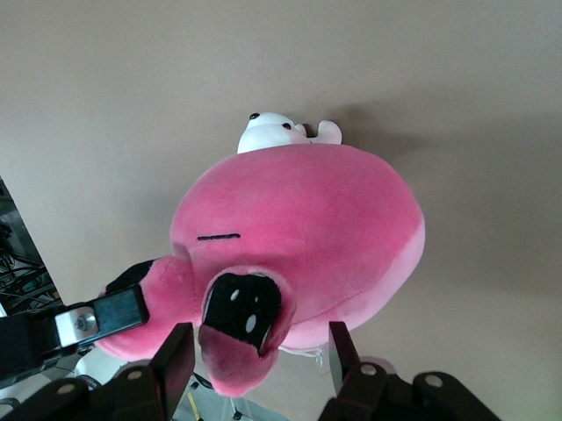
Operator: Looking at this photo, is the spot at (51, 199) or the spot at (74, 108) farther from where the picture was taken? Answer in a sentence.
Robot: My answer is the spot at (51, 199).
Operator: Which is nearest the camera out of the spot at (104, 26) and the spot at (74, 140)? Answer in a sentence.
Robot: The spot at (104, 26) is closest.
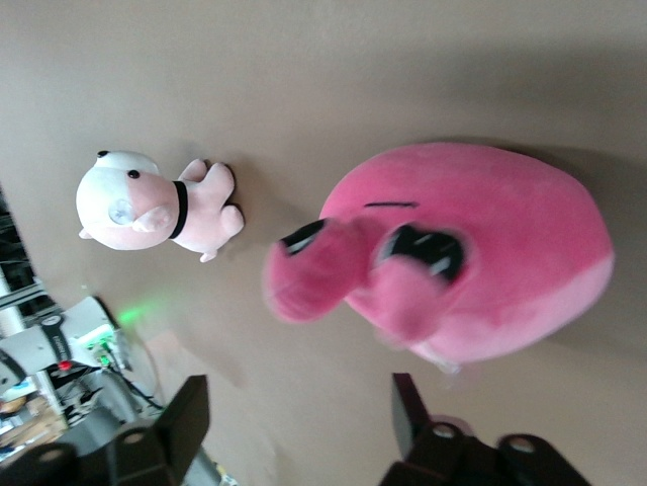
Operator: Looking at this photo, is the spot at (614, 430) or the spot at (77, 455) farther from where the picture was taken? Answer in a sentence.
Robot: My answer is the spot at (614, 430).
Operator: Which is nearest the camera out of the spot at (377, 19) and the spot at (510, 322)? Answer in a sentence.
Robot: The spot at (510, 322) is closest.
